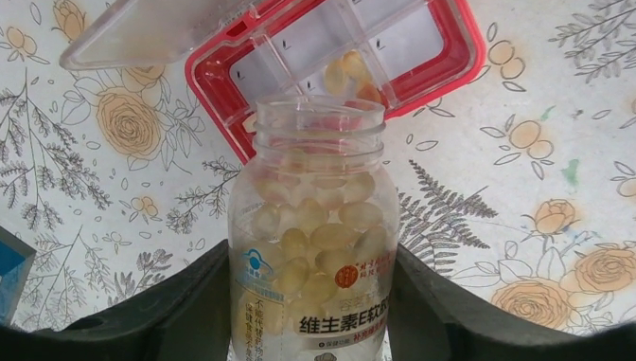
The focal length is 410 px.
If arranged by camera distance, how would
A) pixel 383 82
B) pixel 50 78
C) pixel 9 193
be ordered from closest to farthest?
pixel 383 82, pixel 50 78, pixel 9 193

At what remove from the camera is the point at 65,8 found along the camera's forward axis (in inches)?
7.88

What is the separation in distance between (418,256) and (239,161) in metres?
0.107

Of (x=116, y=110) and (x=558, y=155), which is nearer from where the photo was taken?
(x=558, y=155)

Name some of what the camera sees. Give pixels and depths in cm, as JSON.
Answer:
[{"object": "open pill bottle", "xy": [314, 203], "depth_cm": 9.8}]

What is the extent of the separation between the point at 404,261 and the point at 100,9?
18.5cm

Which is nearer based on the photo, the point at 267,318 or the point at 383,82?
the point at 267,318

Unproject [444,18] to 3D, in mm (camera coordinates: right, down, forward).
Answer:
(48, -61, 155)

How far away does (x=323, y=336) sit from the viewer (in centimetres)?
10.4

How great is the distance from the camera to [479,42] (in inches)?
5.91

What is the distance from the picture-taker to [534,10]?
0.507 feet

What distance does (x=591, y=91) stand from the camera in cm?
16.1

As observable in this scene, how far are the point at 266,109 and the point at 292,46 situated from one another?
0.089 meters

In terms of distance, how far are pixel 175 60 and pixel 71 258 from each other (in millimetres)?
180

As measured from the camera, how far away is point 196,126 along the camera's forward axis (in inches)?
8.37

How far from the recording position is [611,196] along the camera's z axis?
0.177 metres

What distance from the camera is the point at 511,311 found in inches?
8.54

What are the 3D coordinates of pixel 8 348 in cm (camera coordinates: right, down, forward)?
(-3.1, 1.7, 4.0)
